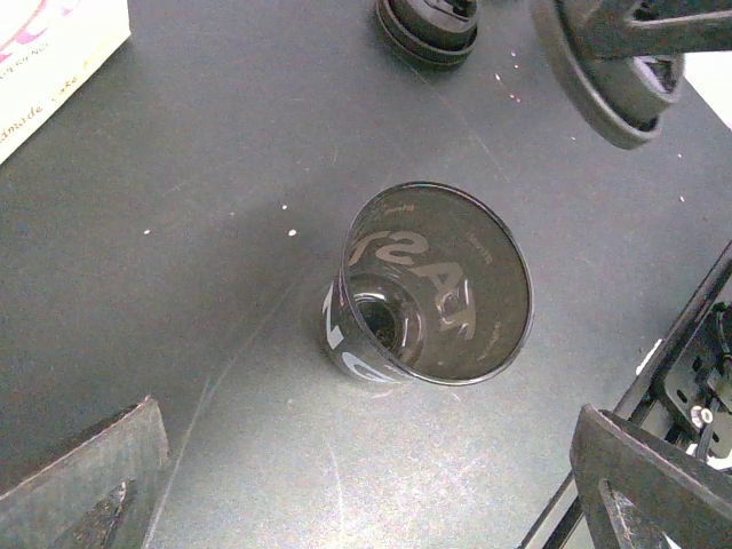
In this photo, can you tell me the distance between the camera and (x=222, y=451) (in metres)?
0.218

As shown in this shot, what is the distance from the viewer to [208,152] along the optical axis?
0.883 ft

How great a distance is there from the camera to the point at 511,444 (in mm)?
272

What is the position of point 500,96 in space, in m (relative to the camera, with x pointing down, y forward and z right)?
(-0.154, 0.379, 0.113)

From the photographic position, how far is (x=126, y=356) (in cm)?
21.7

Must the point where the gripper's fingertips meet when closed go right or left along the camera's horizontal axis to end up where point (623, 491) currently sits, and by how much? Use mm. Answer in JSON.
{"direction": "right", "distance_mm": 43}

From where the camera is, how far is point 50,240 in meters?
0.223

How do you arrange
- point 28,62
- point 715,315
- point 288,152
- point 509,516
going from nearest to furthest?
point 28,62, point 509,516, point 288,152, point 715,315

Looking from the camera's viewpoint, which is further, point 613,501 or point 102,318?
point 102,318

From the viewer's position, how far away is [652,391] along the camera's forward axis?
32.5cm

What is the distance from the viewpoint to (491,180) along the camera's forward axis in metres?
0.342

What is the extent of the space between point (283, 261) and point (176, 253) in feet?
0.190

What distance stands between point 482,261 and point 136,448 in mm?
169

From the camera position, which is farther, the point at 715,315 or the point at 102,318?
the point at 715,315

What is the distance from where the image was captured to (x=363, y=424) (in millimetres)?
246

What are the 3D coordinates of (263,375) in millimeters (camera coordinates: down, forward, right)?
(52, 237, -55)

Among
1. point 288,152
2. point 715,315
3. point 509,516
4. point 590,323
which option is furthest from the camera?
point 715,315

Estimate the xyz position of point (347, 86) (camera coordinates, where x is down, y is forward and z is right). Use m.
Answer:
(-0.139, 0.325, -0.015)

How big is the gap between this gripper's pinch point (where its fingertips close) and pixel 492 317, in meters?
0.130

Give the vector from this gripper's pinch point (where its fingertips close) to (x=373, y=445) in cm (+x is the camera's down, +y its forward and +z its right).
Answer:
(5.8, 14.8, 0.3)

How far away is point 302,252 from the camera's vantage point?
0.269 meters

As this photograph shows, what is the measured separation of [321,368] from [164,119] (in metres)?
0.175

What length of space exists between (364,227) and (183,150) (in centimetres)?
13.7

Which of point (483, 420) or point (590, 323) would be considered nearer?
point (483, 420)

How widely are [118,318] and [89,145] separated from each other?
0.101 meters

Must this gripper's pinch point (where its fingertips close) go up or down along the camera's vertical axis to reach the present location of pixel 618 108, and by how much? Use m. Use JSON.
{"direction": "up", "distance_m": 0.099}

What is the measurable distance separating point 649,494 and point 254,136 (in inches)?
10.76
